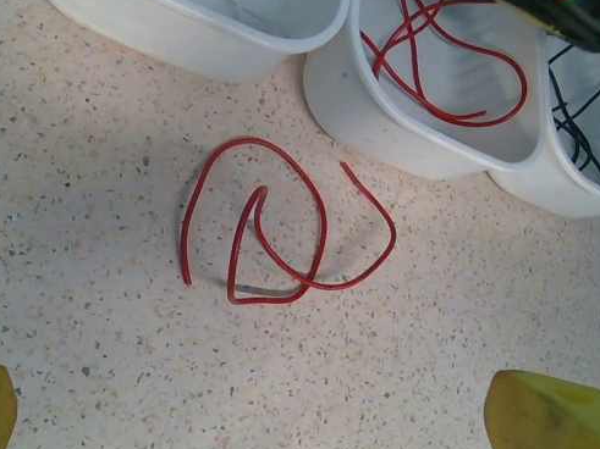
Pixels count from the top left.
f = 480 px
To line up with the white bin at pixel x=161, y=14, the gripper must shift left.
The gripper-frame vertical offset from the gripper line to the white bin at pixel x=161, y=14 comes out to 0.059m up.
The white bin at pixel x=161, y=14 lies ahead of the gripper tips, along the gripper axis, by 0.157m.
